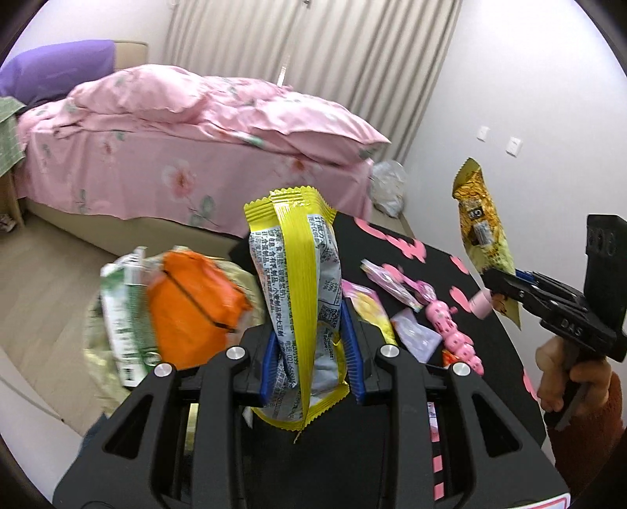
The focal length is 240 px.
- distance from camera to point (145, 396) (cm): 5.0
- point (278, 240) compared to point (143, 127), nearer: point (278, 240)
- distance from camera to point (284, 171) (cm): 54.0
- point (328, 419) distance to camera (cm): 18.0
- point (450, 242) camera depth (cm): 125.8
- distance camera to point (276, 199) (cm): 9.9
